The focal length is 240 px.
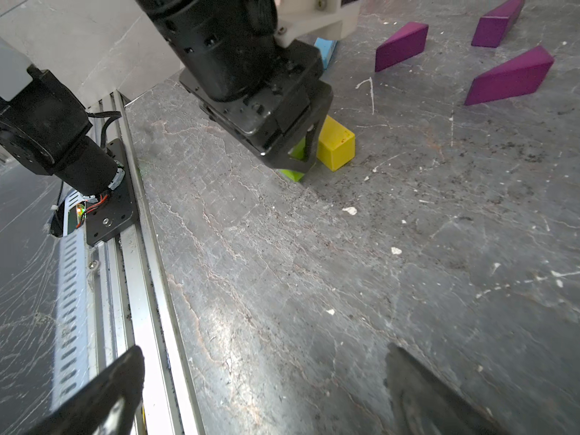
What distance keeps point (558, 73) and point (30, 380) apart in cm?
58.9

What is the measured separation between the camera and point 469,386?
159 millimetres

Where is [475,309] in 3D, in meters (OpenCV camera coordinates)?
(0.125, 0.058, 0.179)

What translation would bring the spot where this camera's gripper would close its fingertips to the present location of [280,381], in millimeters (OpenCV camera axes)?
(-1, 62, 85)

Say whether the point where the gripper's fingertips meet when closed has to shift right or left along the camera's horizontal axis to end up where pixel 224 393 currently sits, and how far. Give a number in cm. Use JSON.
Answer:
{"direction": "left", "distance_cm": 4.3}

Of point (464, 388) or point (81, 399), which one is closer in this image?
point (81, 399)

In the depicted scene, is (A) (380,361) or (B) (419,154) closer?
(A) (380,361)

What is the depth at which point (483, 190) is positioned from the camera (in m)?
0.220

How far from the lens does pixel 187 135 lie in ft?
1.202

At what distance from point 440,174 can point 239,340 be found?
22.6 centimetres

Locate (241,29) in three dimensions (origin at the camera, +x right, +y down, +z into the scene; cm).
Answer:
(-2.7, -9.5, 13.1)

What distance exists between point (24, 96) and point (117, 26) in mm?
361

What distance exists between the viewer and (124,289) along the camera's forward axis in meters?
0.256

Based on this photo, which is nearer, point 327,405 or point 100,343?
point 327,405

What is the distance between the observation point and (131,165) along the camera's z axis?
1.197 ft

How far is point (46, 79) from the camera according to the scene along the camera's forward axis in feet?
0.790

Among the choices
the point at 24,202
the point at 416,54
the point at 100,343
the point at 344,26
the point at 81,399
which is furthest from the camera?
the point at 24,202

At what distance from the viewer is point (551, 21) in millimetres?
302

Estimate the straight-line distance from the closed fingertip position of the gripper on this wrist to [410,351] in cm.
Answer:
12.3

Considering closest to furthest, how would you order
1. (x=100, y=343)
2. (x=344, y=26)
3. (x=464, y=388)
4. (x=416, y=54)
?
(x=464, y=388) → (x=344, y=26) → (x=100, y=343) → (x=416, y=54)

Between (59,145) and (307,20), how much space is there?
11.47 inches

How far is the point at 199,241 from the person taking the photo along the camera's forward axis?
25.9 centimetres

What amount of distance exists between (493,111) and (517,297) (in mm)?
174

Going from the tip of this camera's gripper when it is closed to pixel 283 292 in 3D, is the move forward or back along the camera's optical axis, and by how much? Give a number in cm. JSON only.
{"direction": "forward", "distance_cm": 11.7}

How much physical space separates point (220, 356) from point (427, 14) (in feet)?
1.607

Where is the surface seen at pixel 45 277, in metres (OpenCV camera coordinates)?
(-0.310, 0.071, 0.282)

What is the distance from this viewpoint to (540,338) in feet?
0.540
